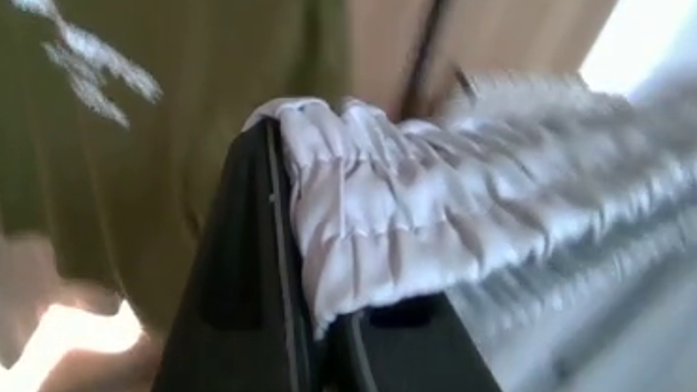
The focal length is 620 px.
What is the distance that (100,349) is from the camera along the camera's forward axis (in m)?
1.010

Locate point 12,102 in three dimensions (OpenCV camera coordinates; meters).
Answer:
(-0.310, -0.086, 0.529)

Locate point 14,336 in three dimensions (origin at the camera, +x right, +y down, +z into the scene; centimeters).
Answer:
(-52.1, 22.1, 90.6)

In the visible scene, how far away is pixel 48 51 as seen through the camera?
0.459 metres

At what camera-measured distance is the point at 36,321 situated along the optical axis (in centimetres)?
93.4

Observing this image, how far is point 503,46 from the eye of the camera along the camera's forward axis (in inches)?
43.69

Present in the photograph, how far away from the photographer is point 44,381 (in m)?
0.954

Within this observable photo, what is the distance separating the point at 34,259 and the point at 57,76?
1.574 ft

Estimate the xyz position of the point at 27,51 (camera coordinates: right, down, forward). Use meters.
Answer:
(-0.264, -0.119, 0.471)

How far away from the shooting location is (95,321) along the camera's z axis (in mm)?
1021

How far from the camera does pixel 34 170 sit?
58.3 cm

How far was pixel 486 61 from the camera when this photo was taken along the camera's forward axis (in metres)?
1.130

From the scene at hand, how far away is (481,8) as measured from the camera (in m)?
1.027
